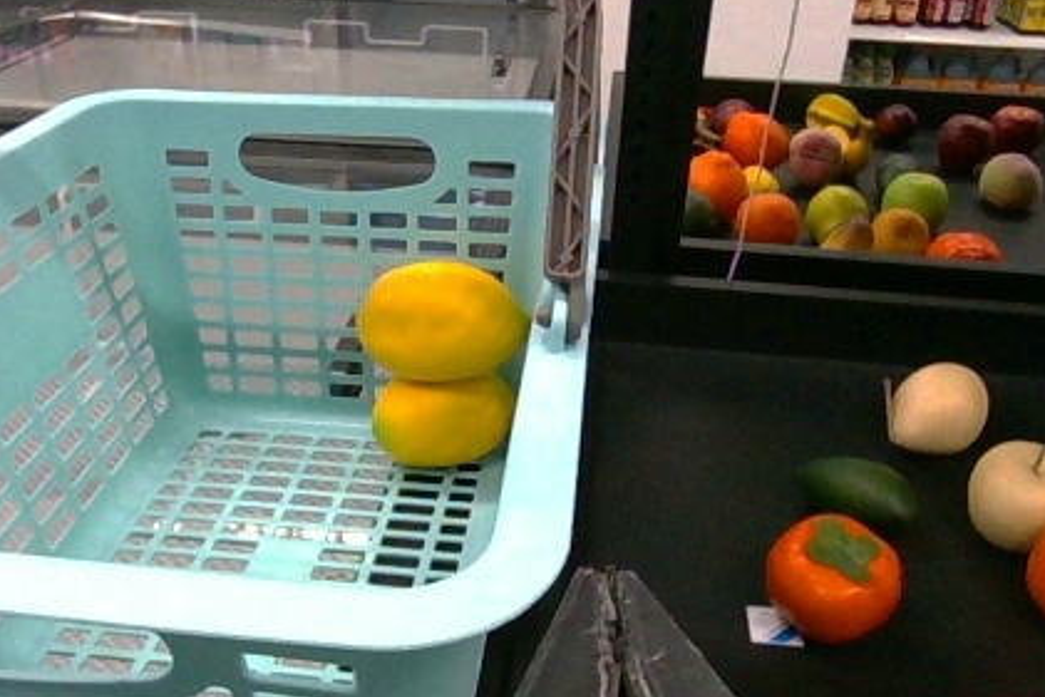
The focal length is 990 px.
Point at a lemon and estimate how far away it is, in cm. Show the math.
Location: (438, 321)
Opposite edges: (443, 261), (443, 380)
Apparent size = 380 - 261 = 119 px
Real size ~ 6.0 cm
Distance = focal length * real size / apparent size = 990 * 6.0 / 119 = 49.9 cm
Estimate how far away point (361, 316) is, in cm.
50.6
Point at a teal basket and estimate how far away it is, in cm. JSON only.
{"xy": [90, 594], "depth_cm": 19.8}
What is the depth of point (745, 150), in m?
1.447
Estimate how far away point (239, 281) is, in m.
0.556
